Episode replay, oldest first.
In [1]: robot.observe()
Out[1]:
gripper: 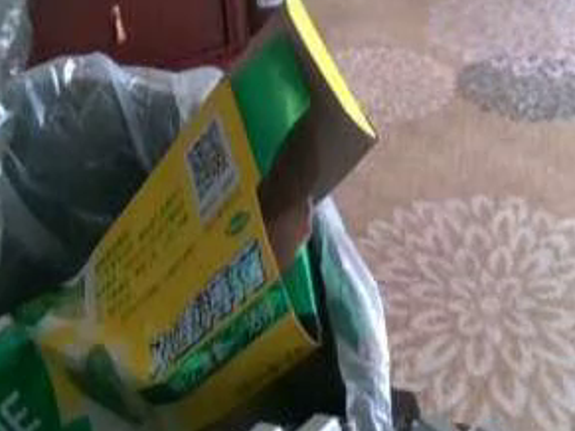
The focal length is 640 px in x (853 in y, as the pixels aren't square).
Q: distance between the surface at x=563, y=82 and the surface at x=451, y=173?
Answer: Just about 0.40 meters.
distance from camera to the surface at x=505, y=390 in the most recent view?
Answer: 0.73 meters.
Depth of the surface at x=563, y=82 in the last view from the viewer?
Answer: It's 1.31 meters away.
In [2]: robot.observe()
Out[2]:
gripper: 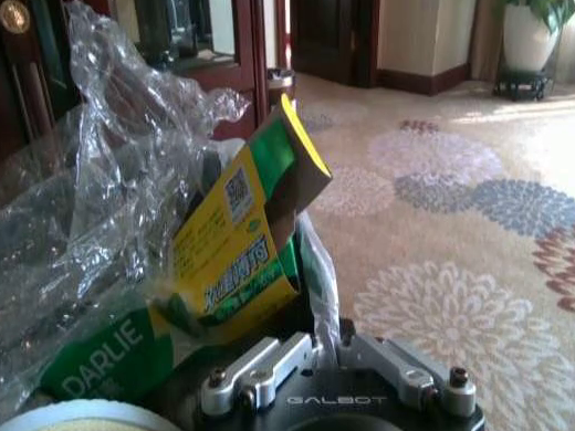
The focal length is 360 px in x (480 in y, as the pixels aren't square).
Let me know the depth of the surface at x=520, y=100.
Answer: The camera is 2.15 meters from the surface at x=520, y=100.
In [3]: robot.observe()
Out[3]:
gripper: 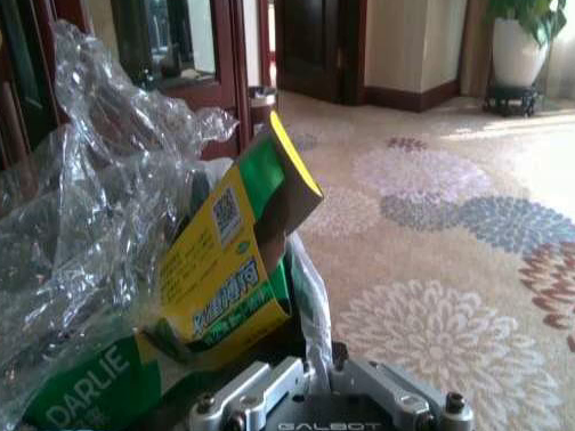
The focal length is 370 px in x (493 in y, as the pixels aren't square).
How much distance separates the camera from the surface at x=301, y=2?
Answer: Depth: 2.71 meters.
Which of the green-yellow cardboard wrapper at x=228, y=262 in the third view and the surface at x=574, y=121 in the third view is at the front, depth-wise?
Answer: It's the green-yellow cardboard wrapper at x=228, y=262 in the third view.
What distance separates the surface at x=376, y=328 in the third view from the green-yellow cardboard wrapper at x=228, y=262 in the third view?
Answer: I get 0.73 meters.
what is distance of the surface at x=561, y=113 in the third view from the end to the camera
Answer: It's roughly 1.20 meters from the lens.
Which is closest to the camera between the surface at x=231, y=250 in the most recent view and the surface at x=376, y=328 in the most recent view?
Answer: The surface at x=231, y=250 in the most recent view, by the look of it.
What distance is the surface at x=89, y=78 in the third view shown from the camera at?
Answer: Estimated at 0.17 meters.
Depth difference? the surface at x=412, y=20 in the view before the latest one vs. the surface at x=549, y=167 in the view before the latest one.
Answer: 0.93 meters farther.
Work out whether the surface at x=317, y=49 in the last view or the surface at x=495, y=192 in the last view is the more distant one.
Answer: The surface at x=317, y=49 in the last view is the more distant one.
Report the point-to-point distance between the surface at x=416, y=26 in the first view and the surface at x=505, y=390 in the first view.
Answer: Just about 1.03 meters.
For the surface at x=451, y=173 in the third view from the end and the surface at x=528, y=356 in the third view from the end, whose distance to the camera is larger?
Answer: It would be the surface at x=451, y=173 in the third view from the end.
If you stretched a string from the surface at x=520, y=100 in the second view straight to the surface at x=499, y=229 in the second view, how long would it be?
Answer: About 1.47 meters, straight-line.
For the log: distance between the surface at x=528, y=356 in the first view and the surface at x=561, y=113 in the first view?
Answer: Straight line: 0.57 meters.
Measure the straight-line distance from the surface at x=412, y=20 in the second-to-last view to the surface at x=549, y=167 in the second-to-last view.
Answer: My estimate is 1.26 meters.
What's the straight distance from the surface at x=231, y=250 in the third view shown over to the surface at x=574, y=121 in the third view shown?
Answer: About 2.59 meters apart.
